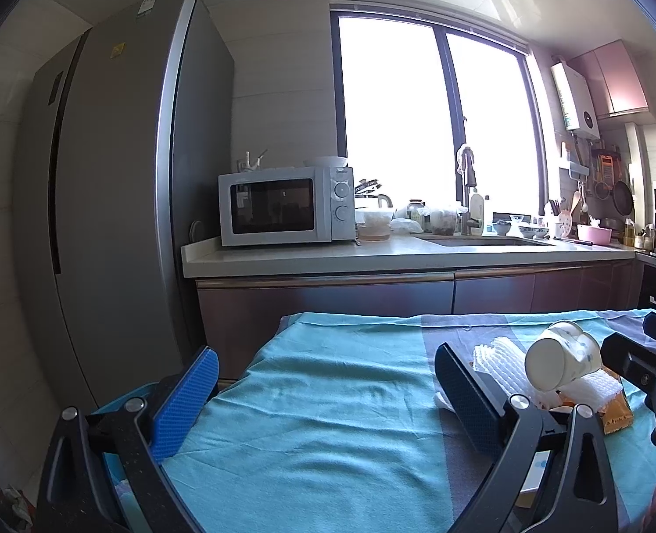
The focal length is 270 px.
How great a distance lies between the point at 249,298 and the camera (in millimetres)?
691

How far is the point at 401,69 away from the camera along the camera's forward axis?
1198mm

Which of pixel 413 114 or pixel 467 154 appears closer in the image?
pixel 467 154

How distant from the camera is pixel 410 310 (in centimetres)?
71.2

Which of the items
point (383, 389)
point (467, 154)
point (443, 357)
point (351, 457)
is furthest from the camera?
point (467, 154)

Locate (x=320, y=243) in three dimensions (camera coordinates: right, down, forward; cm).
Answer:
(-2.6, -8.1, 93.5)

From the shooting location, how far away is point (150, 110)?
496 millimetres

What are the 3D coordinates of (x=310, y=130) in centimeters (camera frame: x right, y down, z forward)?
(-8.3, -63.4, 114.9)

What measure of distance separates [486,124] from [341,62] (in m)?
0.935

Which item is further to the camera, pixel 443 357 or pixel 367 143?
pixel 367 143

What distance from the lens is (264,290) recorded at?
687 mm

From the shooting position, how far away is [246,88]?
107.7 cm

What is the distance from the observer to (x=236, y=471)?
0.546 feet

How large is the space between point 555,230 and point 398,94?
118.4 centimetres

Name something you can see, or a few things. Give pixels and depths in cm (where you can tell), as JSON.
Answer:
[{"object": "net", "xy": [503, 364]}, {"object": "tabletop", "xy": [323, 426], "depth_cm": 22.9}, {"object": "wrapper", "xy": [614, 415]}]

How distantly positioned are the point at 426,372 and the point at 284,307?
0.458 m

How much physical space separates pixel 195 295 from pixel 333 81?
3.760 feet

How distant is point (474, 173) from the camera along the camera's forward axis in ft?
3.119
